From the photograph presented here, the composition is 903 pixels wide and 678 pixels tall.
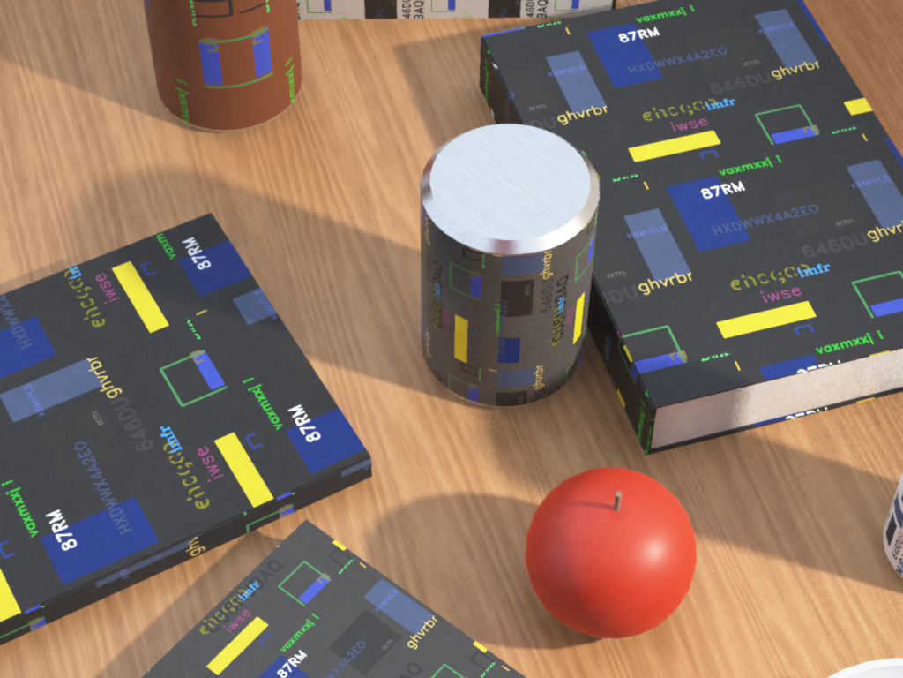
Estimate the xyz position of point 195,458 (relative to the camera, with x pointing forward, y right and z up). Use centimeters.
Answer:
(78.7, -10.9, -5.1)

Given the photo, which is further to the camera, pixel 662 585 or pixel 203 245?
pixel 203 245

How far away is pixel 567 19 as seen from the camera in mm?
935

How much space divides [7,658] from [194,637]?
0.258 ft

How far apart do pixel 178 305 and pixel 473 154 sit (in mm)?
163

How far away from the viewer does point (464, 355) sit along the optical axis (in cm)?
79.8

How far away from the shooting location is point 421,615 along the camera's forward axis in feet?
2.421

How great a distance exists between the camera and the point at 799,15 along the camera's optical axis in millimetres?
939

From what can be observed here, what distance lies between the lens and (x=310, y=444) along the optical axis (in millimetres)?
793

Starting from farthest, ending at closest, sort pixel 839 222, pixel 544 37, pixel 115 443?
1. pixel 544 37
2. pixel 839 222
3. pixel 115 443

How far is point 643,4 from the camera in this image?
943 mm

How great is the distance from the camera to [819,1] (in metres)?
2.043

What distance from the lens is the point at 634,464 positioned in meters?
0.805

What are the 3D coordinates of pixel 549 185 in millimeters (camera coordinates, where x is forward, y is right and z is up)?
(758, 40, 63)

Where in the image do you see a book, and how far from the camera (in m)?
(721, 208), 0.854 m

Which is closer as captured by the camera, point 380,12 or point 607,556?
point 607,556

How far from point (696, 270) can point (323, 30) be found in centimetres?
26.8

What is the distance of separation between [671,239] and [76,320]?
0.272m
